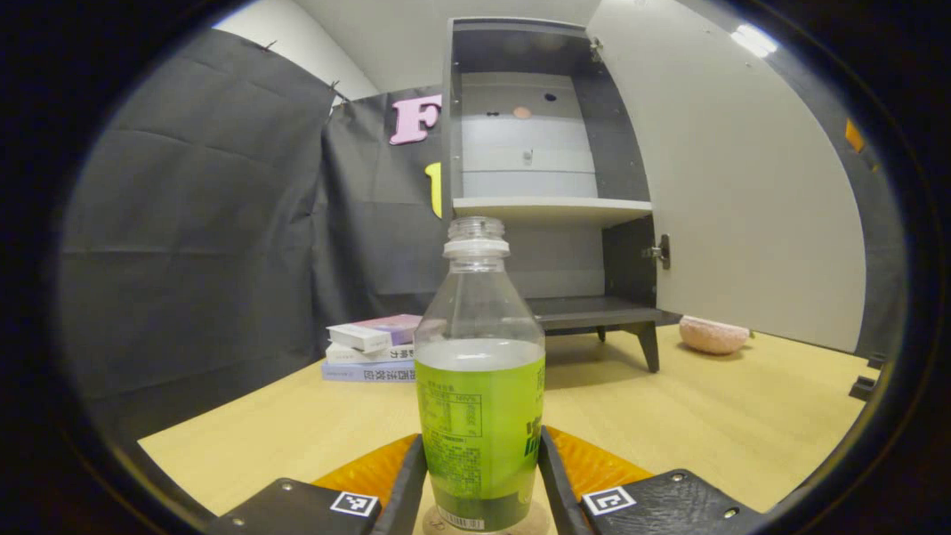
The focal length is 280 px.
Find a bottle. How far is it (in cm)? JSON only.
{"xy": [480, 340], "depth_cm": 10.5}
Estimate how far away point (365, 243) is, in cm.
100.7
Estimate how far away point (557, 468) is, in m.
0.089
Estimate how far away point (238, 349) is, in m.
0.635
